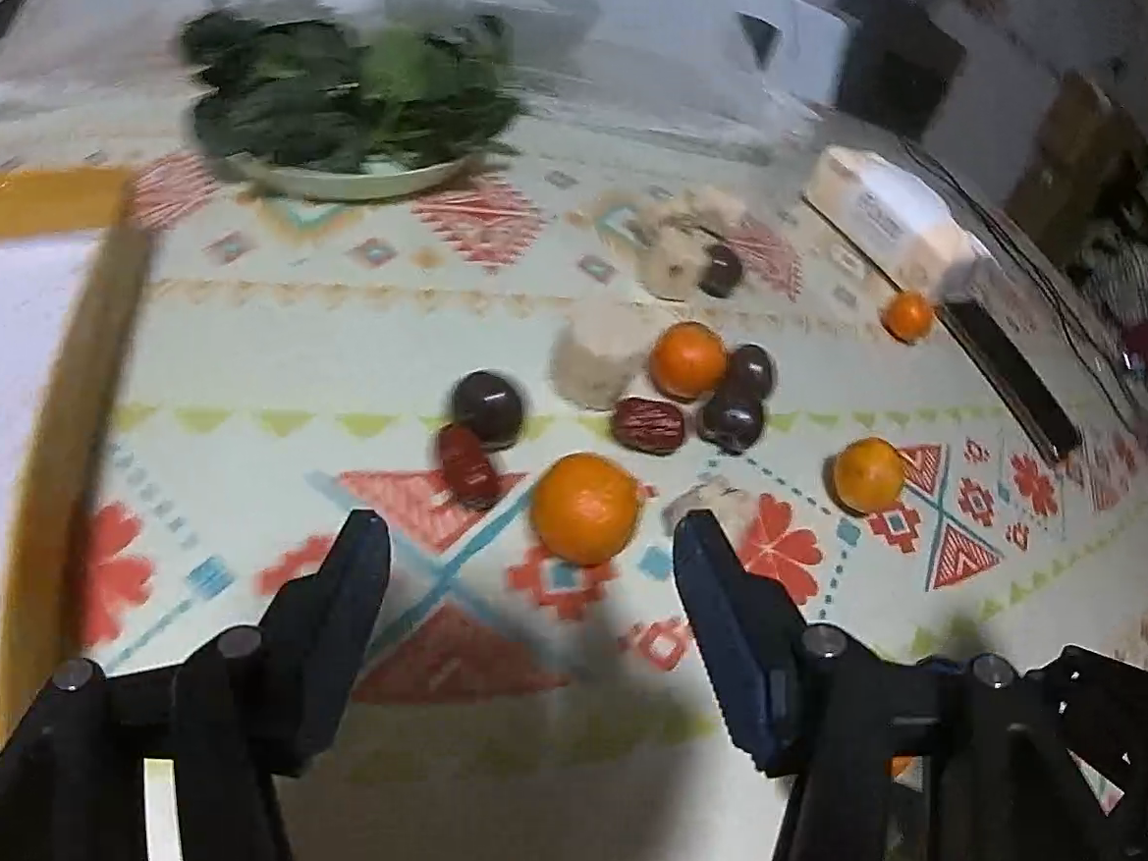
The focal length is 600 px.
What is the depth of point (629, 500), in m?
0.18
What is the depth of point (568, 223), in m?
0.33
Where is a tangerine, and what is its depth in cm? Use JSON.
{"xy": [585, 506], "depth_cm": 17.7}
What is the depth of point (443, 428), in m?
0.20
